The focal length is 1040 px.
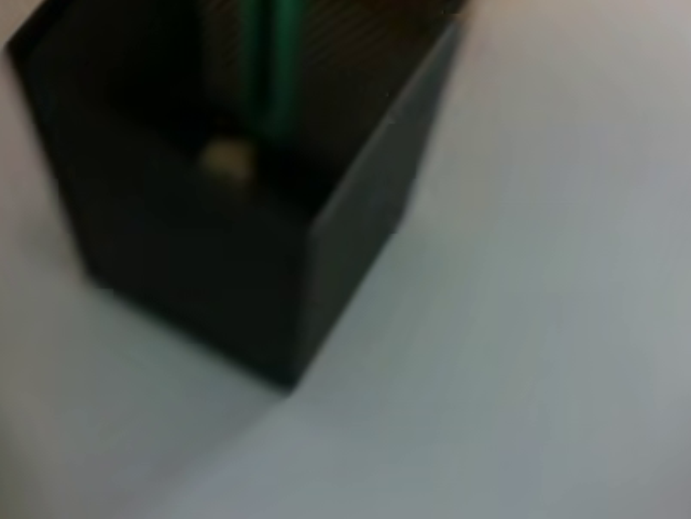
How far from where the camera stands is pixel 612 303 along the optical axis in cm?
31.9

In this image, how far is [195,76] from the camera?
0.991 ft

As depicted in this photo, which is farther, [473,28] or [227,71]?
[473,28]

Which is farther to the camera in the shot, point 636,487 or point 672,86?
point 672,86

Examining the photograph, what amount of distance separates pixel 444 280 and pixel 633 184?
0.071 meters

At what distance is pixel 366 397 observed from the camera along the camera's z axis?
29.8 centimetres

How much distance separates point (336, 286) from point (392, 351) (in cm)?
4.7

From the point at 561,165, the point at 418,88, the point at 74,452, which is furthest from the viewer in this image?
the point at 561,165

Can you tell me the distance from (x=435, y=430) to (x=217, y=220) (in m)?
0.107

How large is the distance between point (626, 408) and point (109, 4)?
17.9 cm

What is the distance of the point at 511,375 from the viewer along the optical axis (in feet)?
1.001

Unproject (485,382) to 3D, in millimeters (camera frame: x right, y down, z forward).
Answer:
(40, 35, 303)

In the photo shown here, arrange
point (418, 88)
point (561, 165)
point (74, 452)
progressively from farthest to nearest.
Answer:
point (561, 165)
point (74, 452)
point (418, 88)

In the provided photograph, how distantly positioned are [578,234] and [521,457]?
0.245ft

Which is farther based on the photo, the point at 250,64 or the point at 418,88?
the point at 250,64

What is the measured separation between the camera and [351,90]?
0.933ft

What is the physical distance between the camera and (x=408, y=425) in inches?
11.63

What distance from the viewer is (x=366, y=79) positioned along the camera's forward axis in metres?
0.277

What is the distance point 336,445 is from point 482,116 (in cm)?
12.2

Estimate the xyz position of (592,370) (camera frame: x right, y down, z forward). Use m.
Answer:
(0.071, 0.032, 0.309)

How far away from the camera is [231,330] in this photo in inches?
10.83

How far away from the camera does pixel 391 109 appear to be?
0.214m

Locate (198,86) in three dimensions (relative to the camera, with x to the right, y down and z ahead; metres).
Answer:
(-0.043, -0.051, 0.309)
